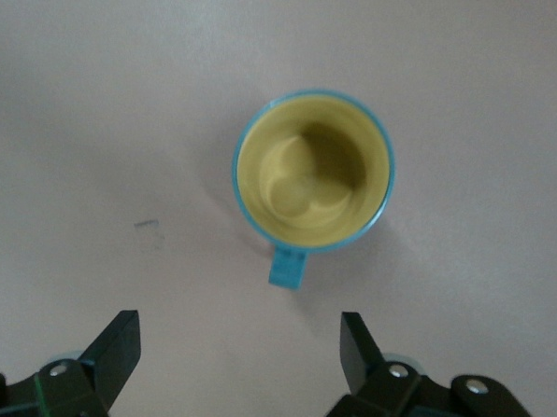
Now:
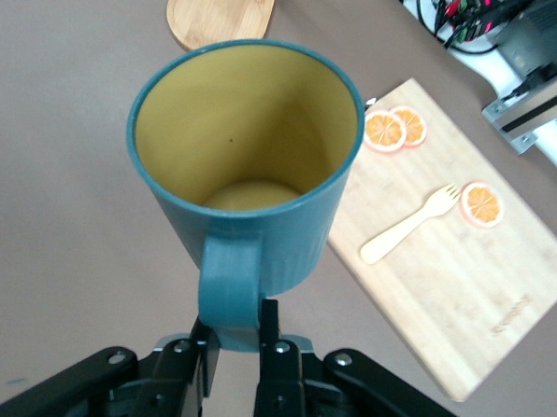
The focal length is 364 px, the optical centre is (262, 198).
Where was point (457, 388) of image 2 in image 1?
out of view
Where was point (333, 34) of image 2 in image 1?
out of view
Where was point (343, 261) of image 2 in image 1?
out of view
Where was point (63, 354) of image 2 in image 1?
[194, 192]
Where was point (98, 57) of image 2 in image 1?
out of view
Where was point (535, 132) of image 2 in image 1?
out of view
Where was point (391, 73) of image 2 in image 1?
out of view
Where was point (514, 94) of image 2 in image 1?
out of view
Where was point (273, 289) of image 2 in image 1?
moved
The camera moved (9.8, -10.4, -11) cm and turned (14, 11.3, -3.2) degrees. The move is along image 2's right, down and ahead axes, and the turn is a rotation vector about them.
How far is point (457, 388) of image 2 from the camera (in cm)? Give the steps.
Match in image 1: out of view, so can't triangulate
Estimated depth ≈ 40.5 cm
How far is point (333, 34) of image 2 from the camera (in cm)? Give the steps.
Match in image 1: out of view, so can't triangulate
Estimated depth ≈ 52.0 cm
